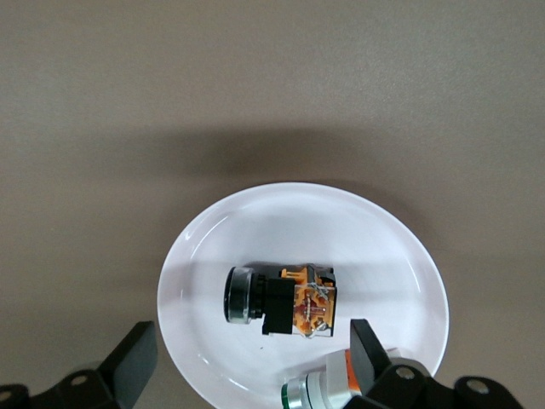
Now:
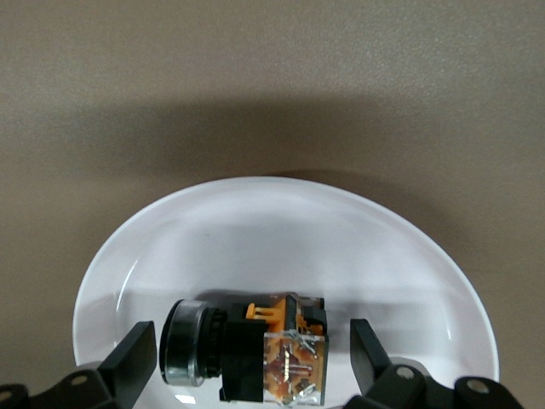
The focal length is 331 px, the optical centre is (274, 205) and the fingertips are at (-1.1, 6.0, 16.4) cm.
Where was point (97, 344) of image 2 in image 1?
[173, 298]
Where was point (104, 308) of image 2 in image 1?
[180, 273]
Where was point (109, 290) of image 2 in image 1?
[184, 261]
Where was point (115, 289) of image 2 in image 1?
[188, 260]
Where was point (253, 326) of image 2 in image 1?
[286, 282]
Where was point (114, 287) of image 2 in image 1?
[187, 259]
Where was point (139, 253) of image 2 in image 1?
[204, 236]
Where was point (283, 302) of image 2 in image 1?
[305, 269]
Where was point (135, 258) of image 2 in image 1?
[202, 239]
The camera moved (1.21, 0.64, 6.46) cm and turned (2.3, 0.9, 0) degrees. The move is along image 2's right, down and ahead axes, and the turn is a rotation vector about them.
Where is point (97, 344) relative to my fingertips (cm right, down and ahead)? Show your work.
Same point in image 1: (173, 298)
Lens distortion: small
With the camera's turn undone = (173, 298) rotated by (-2.3, -0.9, 0) degrees = (166, 313)
Shift in x = 166 − 97 = 69 px
Pixels from centre = 166 − 274 = -108 px
Depth = (focal length × move right − pixels from centre × move ahead) / shift = (331 × 1.21 − (-108) × 6.46) / 69 = (400.51 − (-697.68)) / 69 = 1098.19 / 69 = 15.9 cm
Right of the camera ≈ -8.6 cm
Down from the camera ≈ 6.8 cm
From the fingertips = (right, down, depth) − fingertips = (-8.6, 6.8, 15.9) − (-1.1, 6.0, 16.4) = (-7.5, 0.8, -0.5) cm
Would closing now pinch that exact spot? no
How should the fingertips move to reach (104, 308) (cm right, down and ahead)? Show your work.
Same point in image 1: (180, 273)
Lens distortion: small
With the camera's turn undone = (180, 273) rotated by (-2.3, -0.9, 0) degrees = (173, 287)
Shift in x = 173 − 104 = 69 px
Pixels from centre = 173 − 274 = -101 px
Depth = (focal length × move right − pixels from centre × move ahead) / shift = (331 × 1.21 − (-101) × 6.46) / 69 = (400.51 − (-652.46)) / 69 = 1052.97 / 69 = 15.3 cm
Right of the camera = (x − centre x) × depth / focal length = (104 − 274) × 15.3 / 331 = -7.9 cm
Down from the camera = (y − centre y) × depth / focal length = (308 − 205) × 15.3 / 331 = 4.8 cm
From the fingertips = (right, down, depth) − fingertips = (-7.9, 4.8, 15.3) − (-1.1, 6.0, 16.4) = (-6.8, -1.2, -1.1) cm
Would closing now pinch that exact spot? no
